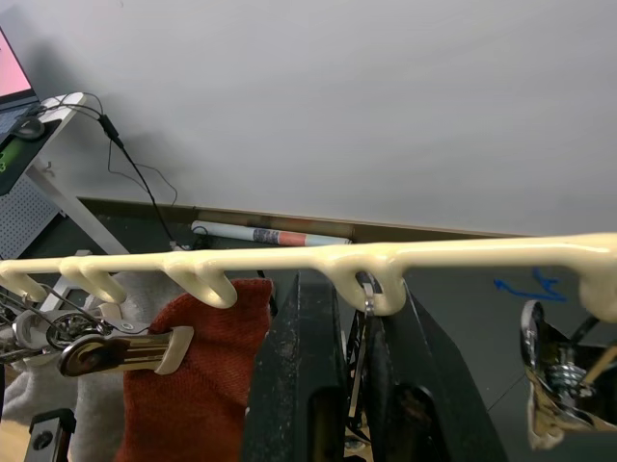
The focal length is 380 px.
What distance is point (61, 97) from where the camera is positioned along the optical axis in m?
0.95

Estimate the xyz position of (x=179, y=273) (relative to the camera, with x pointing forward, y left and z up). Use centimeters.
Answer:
(8.3, 2.9, -1.0)

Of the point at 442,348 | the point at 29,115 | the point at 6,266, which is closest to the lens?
the point at 442,348

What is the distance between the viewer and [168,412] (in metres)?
0.11

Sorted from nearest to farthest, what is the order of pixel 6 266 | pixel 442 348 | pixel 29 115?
pixel 442 348
pixel 6 266
pixel 29 115

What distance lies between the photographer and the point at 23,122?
0.86m

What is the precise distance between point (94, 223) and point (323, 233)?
0.65 metres

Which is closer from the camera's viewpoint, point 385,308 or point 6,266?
point 385,308

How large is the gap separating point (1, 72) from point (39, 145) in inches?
9.36

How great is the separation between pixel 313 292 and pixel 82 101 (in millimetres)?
1081

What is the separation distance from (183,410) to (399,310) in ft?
0.26

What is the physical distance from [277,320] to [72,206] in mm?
1084

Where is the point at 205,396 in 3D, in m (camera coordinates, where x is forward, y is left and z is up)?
(0.113, 0.031, -0.050)

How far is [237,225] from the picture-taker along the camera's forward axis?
1.30m

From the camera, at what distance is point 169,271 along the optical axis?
0.275 ft

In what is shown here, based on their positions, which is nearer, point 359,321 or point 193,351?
point 359,321

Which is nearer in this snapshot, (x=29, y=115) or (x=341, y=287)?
(x=341, y=287)

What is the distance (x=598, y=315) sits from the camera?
64 millimetres

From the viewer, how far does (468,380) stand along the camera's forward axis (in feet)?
0.21

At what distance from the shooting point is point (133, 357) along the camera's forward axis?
0.338 ft

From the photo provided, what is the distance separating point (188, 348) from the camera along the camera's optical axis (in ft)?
0.36

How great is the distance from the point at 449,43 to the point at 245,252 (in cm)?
74.1

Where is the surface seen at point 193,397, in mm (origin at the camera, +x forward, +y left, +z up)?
(112, 35, -50)
